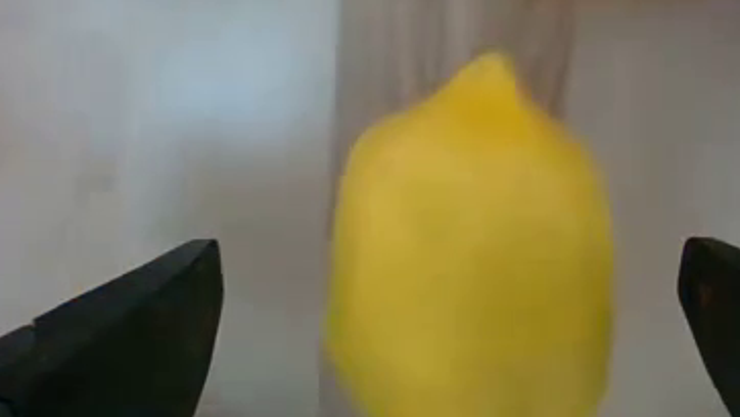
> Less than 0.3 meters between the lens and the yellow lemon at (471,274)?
yes
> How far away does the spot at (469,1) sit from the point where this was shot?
0.126 meters
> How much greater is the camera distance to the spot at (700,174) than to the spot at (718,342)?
0.033 meters
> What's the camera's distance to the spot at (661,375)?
0.137 meters
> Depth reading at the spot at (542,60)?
0.127 meters
